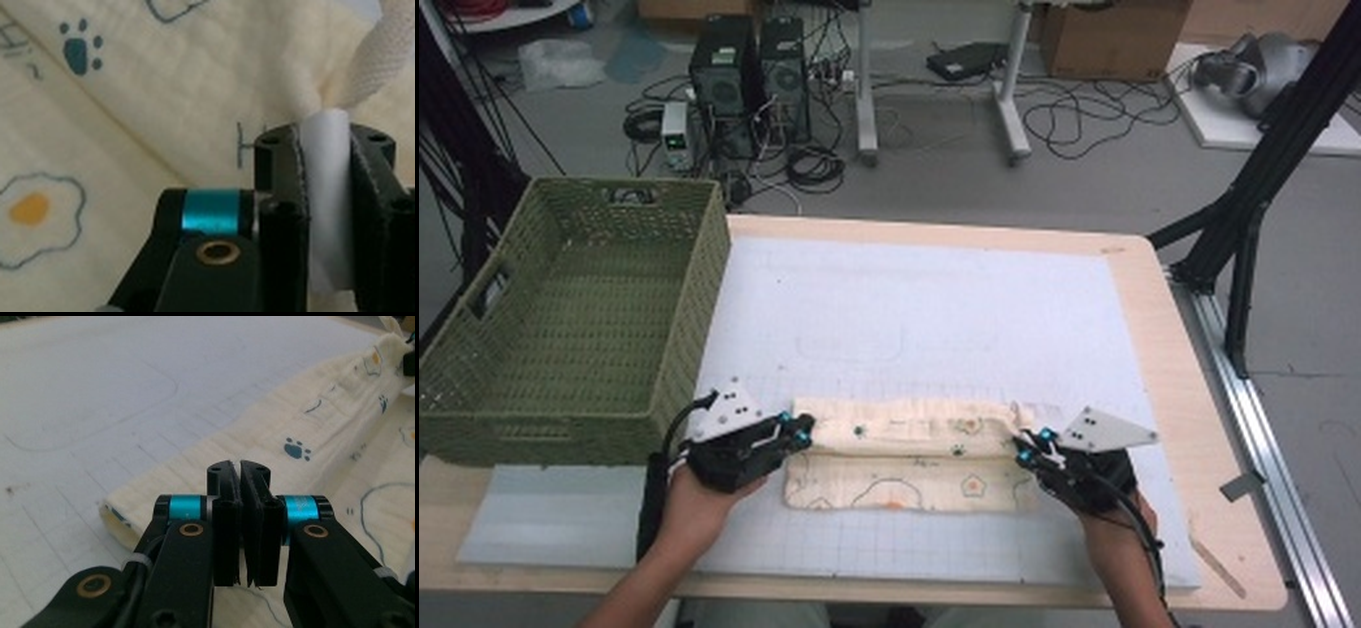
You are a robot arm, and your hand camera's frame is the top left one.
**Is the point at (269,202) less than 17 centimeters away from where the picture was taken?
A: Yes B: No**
A

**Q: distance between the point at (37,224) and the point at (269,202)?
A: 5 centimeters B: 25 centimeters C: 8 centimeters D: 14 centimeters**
C

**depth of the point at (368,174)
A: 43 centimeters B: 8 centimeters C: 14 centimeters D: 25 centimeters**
B

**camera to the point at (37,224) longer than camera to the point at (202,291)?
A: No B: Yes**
B

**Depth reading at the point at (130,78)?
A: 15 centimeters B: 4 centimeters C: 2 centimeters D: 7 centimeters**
A

